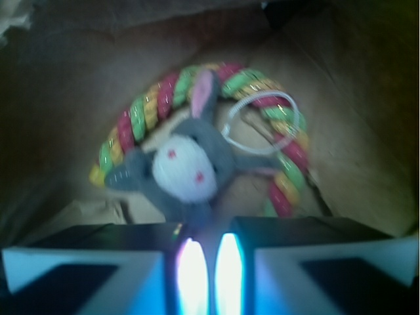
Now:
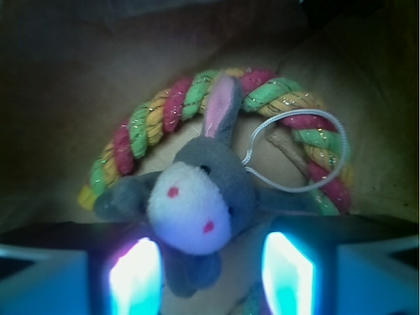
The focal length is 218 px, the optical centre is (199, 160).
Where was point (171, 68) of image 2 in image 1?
[161, 66]
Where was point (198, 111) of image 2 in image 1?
[185, 100]
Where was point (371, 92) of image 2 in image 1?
[322, 77]
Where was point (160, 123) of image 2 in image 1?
[155, 111]
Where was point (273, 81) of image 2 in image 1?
[243, 72]
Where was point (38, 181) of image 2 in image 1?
[52, 166]
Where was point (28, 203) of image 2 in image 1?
[43, 187]
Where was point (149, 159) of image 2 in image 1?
[147, 142]
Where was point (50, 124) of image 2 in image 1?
[64, 115]
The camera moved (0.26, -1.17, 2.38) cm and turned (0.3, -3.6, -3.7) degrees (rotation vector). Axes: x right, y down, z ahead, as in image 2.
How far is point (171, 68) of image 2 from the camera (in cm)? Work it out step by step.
Match in image 1: (161, 66)
Lens distortion: small
Corrected for the turn = (161, 66) rotated by (-0.3, 3.6, 3.7) degrees = (181, 66)
Parallax in x = 181 - 171 = 10 px
Pixels from centre = 181 - 199 = -18 px
Depth = (focal length * move right - pixels from centre * move ahead) / parallax = (218 * 0.26 - (-18) * 2.38) / 10 = (56.68 - (-42.84)) / 10 = 99.52 / 10 = 10.0 cm
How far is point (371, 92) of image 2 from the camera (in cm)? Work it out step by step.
Match in image 1: (322, 77)
Lens distortion: too large to triangulate
Estimated depth ~ 9.8 cm
